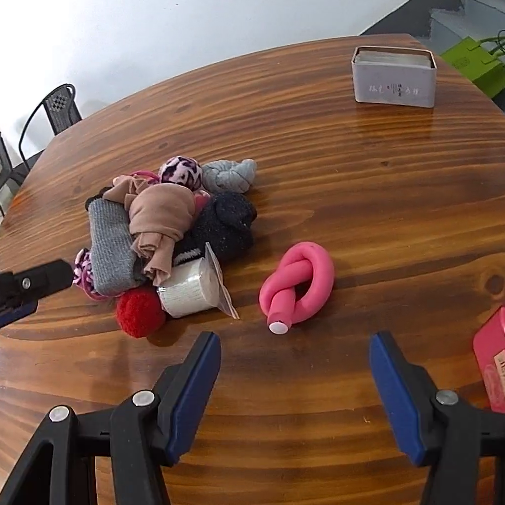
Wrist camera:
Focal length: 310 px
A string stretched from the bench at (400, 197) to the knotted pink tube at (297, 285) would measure 128 millimeters.
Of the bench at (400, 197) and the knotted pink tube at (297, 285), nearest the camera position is the knotted pink tube.
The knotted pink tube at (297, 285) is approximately 41 millimeters in width.
